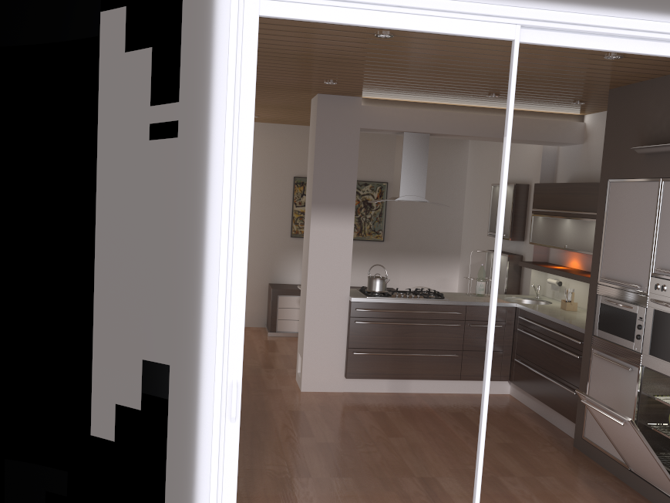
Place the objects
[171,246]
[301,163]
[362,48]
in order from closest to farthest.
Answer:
[171,246]
[362,48]
[301,163]

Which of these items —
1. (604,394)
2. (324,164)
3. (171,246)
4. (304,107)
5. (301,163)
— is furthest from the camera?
(301,163)

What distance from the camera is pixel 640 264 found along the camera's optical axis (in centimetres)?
464

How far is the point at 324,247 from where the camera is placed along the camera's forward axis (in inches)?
244

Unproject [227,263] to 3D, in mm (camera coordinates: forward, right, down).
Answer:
(2637, -418, 46)

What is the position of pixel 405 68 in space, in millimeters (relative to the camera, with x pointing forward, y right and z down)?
(4674, 478, -1238)

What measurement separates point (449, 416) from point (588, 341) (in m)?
1.36

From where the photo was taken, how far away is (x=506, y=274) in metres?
7.32

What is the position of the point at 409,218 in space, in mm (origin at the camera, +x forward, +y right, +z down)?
(9366, 1006, -445)

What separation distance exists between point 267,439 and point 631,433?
2.46 metres

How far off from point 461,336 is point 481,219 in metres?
2.81

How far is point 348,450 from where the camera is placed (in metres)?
4.91

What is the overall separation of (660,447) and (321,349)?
2868 millimetres

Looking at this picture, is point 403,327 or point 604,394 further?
point 403,327

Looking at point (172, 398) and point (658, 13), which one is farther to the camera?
point (658, 13)

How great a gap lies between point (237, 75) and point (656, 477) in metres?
3.51

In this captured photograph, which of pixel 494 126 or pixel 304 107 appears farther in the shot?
pixel 304 107

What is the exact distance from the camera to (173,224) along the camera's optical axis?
2.58m

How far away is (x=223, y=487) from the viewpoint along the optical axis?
108 inches

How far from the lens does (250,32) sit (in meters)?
2.60

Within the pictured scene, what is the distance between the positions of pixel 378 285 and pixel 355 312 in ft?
1.13

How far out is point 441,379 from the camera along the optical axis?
6437mm

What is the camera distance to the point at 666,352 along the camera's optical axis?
4.32 meters
